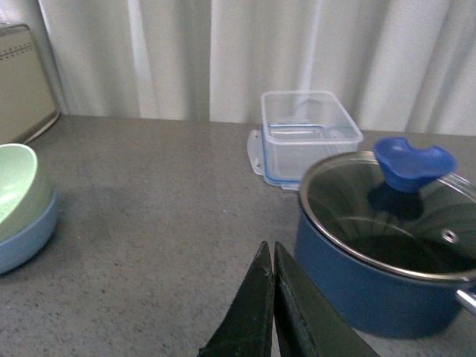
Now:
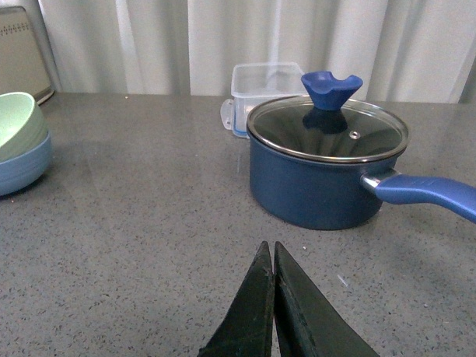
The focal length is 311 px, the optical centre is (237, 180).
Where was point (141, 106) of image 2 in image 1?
[156, 136]
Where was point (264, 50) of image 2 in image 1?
[293, 75]
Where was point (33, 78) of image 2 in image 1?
[37, 104]
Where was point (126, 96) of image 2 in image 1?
[138, 122]
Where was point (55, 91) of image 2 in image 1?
[61, 113]
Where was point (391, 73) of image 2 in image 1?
[434, 102]
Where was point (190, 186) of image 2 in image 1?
[222, 260]
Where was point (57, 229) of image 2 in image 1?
[64, 329]
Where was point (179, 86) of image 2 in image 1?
[197, 111]
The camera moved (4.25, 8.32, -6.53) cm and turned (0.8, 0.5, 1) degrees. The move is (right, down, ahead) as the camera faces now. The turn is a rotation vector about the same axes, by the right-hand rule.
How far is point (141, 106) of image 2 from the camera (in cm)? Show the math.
Same point in image 1: (156, 136)
Lens distortion: small
Without the rotation = (156, 136) rotated by (-0.8, -0.5, -1) degrees = (153, 142)
Shift in y = 142 - 106 = 36 px
Pixels from centre = 142 - 180 = -38 px
Depth = (focal length * move down - pixels from centre * move ahead) / shift = (311 * 8.32 - (-38) * (-6.53)) / 36 = (2587.52 - 248.14) / 36 = 2339.38 / 36 = 65.0 cm
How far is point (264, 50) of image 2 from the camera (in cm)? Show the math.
Same point in image 1: (293, 75)
Lens distortion: small
Without the rotation = (293, 75) rotated by (-0.8, -0.5, -1) degrees = (288, 79)
Shift in y = 79 - 50 = 29 px
Pixels from centre = 79 - 180 = -101 px
Depth = (focal length * move down - pixels from centre * move ahead) / shift = (311 * 8.32 - (-101) * (-6.53)) / 29 = (2587.52 - 659.53) / 29 = 1927.99 / 29 = 66.5 cm
